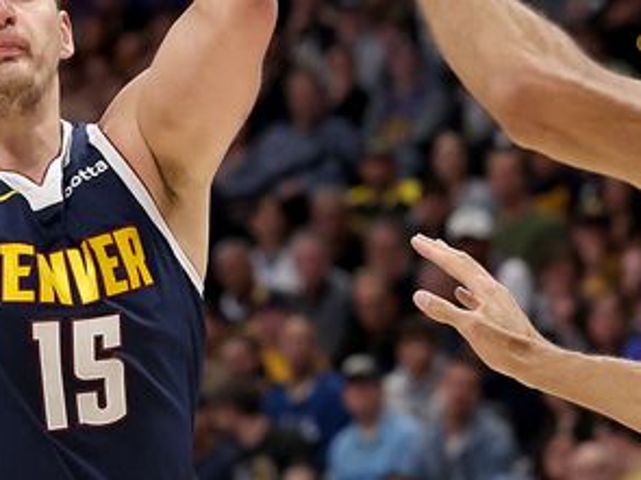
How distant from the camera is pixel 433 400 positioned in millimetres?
11407

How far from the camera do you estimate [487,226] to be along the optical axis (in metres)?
12.5

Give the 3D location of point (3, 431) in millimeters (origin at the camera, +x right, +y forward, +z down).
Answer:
(-567, 4459, 342)

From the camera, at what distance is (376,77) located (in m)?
14.6

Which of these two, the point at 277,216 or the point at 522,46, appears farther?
the point at 277,216

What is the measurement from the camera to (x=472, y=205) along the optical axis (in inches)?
502

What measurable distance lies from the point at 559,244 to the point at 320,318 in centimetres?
136

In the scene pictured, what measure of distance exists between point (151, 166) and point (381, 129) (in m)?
9.64

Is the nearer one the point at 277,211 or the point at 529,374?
the point at 529,374

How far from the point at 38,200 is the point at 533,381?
1.07 m

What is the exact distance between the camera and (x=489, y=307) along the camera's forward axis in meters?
4.98

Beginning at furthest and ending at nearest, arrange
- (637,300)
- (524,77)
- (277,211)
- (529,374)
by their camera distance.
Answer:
(277,211), (637,300), (529,374), (524,77)

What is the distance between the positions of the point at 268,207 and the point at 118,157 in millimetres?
8745

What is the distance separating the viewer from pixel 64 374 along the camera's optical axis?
4486mm

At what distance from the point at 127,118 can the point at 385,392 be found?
688 centimetres

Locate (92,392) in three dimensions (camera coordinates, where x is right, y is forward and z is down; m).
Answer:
(-0.41, 4.50, 0.27)

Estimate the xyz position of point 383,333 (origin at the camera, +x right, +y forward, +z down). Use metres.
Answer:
(0.31, 12.26, 0.46)

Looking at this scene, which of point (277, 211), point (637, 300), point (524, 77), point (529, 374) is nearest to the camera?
point (524, 77)

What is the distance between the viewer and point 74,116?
15562 mm

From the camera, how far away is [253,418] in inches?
462

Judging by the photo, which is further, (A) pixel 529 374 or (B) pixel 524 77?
(A) pixel 529 374

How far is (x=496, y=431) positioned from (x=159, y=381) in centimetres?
662

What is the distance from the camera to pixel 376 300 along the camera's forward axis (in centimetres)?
1226
